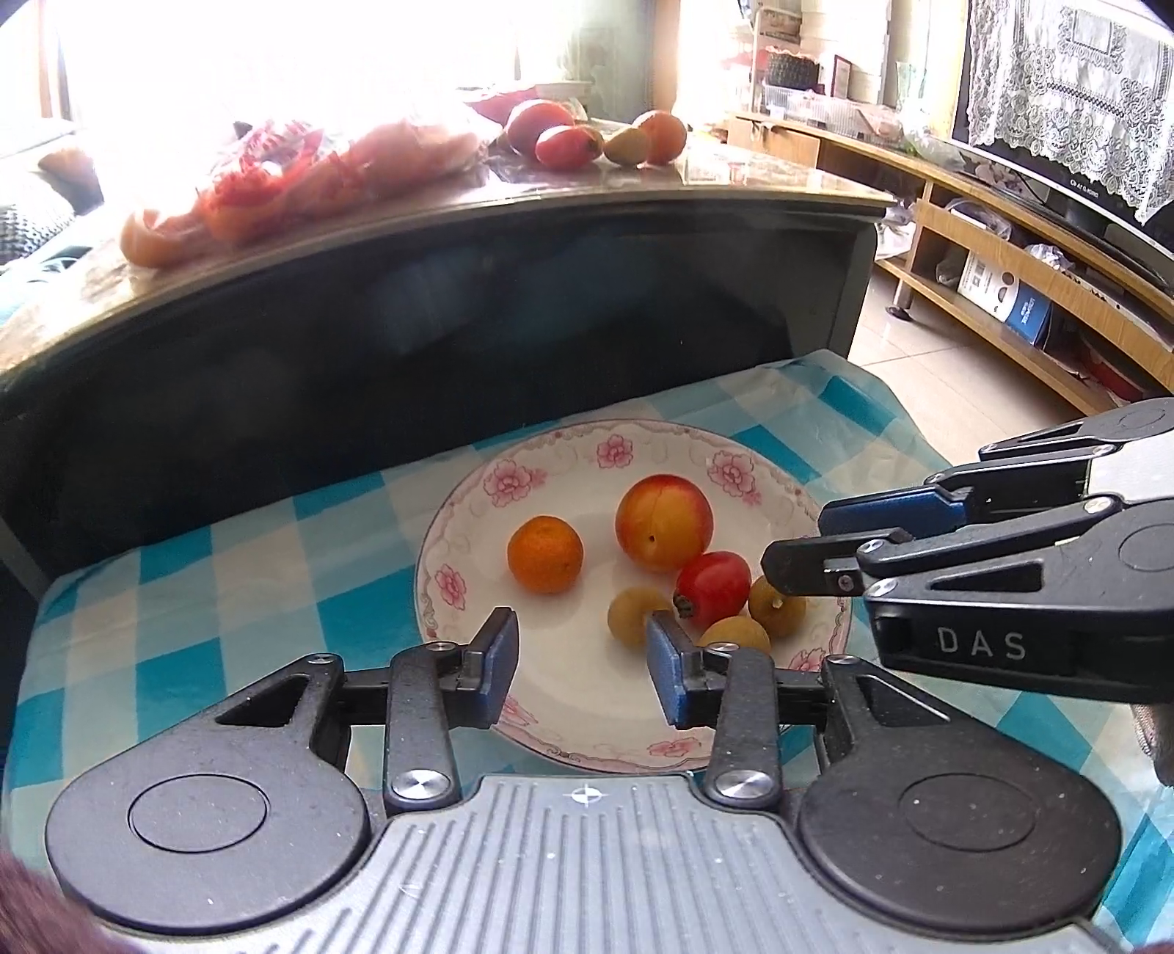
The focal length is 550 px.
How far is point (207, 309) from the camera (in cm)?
18.2
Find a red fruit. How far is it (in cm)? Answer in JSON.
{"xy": [564, 147], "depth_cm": 24.9}
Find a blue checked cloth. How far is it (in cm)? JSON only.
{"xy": [152, 634], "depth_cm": 20.5}
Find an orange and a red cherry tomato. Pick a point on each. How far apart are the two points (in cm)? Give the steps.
Orange: at (544, 551), depth ≈ 21.8 cm
Red cherry tomato: at (711, 591), depth ≈ 20.3 cm
Offset in the image plane ≈ 6.6 cm
Depth offset = 21.8 - 20.3 = 1.5 cm
Total distance = sqrt(offset in the image plane^2 + depth offset^2) = sqrt(6.6^2 + 1.5^2) = 6.8 cm
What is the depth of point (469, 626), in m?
0.208
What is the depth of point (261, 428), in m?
0.239
